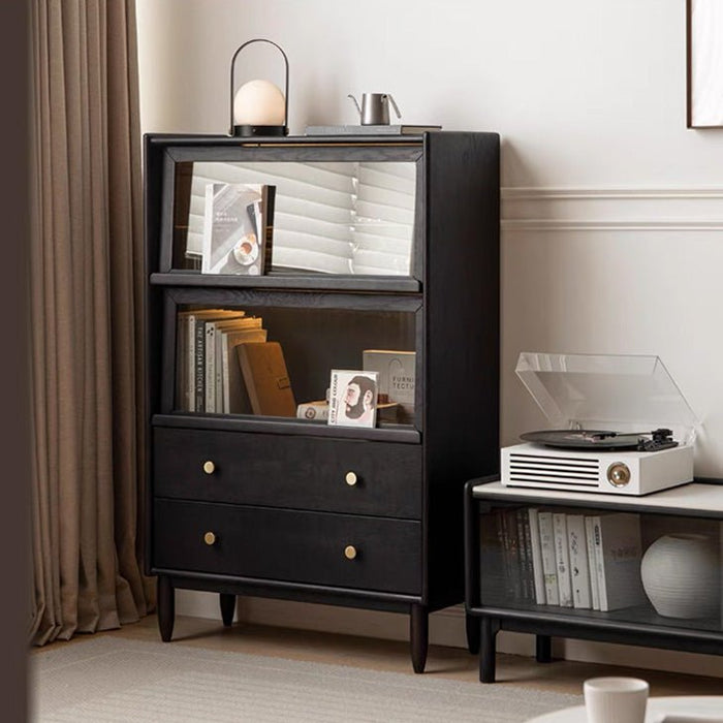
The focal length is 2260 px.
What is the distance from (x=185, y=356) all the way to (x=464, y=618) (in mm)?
1061

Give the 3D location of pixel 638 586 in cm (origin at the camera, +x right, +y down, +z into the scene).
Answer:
(64, 52, 524)

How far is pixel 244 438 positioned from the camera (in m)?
6.08

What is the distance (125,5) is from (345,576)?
2.00m

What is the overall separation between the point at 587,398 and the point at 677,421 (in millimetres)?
278

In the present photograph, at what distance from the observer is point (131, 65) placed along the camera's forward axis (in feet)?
22.3

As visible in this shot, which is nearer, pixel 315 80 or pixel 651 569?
pixel 651 569

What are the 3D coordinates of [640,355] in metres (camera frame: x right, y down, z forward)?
(0.71, -0.01, 5.73)

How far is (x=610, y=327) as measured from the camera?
19.4 feet

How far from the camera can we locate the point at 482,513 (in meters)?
5.56

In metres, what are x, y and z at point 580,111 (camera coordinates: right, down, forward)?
(0.58, -0.66, 5.95)

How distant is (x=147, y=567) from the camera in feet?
21.0

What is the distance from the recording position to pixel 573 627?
532 cm

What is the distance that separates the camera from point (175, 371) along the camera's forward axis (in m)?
6.31

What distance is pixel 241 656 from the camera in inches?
245

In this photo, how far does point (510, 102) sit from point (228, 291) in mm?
919

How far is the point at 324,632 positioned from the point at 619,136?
1.78 meters

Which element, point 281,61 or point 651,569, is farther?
point 281,61

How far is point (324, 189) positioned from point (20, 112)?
565 centimetres

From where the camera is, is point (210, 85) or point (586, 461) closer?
point (586, 461)

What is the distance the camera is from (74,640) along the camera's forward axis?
6.47 metres
